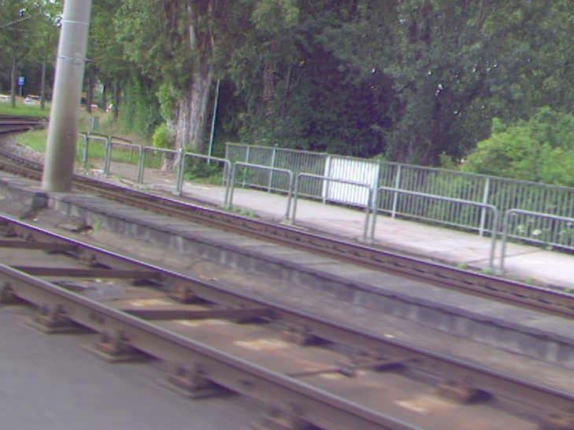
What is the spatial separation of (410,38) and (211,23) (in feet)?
22.2

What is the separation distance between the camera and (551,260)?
12.7 meters

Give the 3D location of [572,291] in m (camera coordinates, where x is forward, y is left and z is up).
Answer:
(10.15, -3.86, -1.02)

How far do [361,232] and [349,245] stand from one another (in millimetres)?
2835

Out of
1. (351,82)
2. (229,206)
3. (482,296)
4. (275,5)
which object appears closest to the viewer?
(482,296)

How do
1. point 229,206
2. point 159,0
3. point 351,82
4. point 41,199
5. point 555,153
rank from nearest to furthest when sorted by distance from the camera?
point 41,199 < point 555,153 < point 229,206 < point 159,0 < point 351,82

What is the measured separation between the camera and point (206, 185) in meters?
22.0

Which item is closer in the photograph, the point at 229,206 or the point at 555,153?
the point at 555,153

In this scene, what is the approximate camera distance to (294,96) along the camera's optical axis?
1090 inches

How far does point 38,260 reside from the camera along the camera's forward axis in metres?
8.08

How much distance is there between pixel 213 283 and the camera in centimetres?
826

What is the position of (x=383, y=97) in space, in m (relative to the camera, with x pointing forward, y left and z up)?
(29.25, -3.67, 4.30)

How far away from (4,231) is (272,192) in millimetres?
12062

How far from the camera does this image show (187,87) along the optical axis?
26.3 m

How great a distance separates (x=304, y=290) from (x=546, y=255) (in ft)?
23.6

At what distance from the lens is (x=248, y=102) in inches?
1551

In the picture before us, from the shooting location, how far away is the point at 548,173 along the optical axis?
1505 cm

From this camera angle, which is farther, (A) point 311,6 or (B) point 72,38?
(A) point 311,6

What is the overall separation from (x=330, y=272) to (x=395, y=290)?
0.82 m

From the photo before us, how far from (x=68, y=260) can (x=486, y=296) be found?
4225 mm

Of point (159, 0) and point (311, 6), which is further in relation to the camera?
point (311, 6)

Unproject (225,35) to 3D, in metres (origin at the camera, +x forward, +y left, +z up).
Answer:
(25.40, 1.90, 5.53)

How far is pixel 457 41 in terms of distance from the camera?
24.3m
